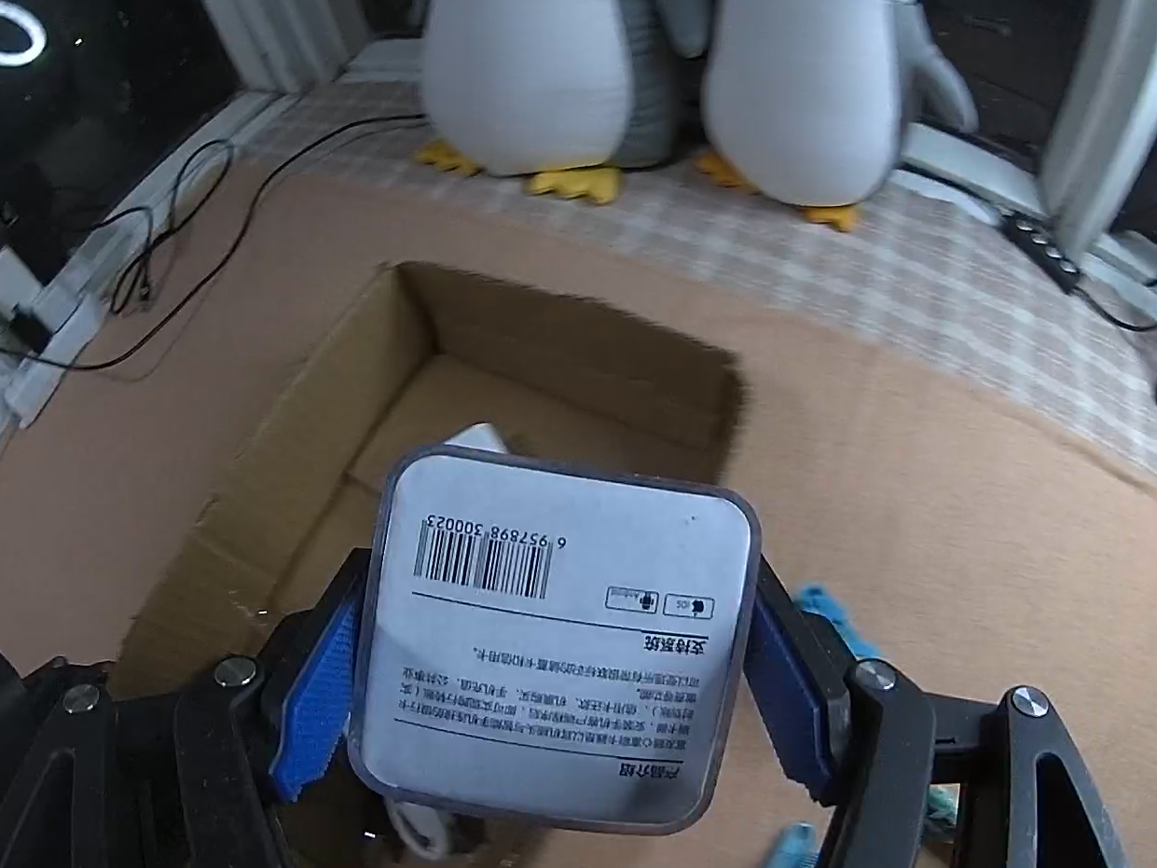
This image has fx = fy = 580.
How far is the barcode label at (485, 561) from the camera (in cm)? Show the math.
Real span ≈ 2.2 cm
Opposite edges: (418, 548), (547, 573)
Span in the image = √((547 - 418)² + (573 - 548)²) = 131 px
Depth = focal length × real span / span in the image = 580 × 2.2 / 131 = 9.7 cm
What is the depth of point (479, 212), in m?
0.35
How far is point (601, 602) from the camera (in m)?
0.09
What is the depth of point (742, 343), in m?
0.27
